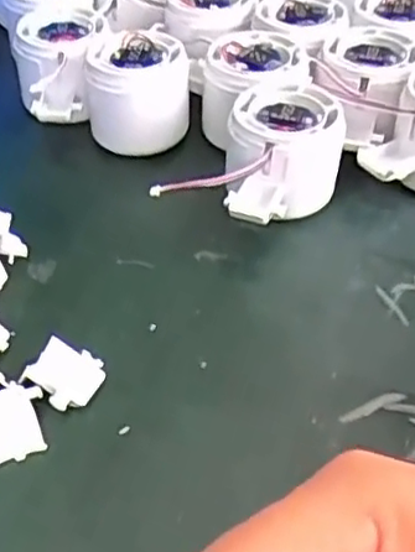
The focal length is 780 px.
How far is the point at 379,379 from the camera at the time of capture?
0.339 meters

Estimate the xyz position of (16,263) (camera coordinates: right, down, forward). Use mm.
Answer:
(-96, -6, 385)

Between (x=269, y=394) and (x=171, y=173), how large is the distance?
19.2 centimetres

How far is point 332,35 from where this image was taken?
463 millimetres

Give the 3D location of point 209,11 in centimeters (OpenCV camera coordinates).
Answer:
(0.1, -16.0, 48.4)

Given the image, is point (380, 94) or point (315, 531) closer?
point (315, 531)

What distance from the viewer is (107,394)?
0.324 m

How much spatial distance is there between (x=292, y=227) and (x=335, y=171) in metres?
0.035

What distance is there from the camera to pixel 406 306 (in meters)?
0.371

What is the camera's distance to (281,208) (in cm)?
38.7

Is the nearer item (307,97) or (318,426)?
(318,426)

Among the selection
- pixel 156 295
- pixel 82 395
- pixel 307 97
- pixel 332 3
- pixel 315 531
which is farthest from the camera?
pixel 332 3

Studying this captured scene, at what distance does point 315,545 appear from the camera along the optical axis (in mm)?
173

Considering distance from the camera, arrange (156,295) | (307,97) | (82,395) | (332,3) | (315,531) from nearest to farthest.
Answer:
(315,531) < (82,395) < (156,295) < (307,97) < (332,3)

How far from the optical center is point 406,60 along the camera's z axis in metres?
0.440

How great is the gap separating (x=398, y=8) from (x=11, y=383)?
1.093 ft

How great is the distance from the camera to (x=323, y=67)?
43.5cm

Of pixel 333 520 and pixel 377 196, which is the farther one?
pixel 377 196

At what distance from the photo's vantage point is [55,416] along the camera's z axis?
0.313m

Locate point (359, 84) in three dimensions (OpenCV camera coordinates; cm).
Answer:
(8.1, -10.2, 43.1)

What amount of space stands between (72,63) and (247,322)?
0.195 m

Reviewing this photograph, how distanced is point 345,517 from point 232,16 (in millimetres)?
370

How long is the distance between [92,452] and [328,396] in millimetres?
103
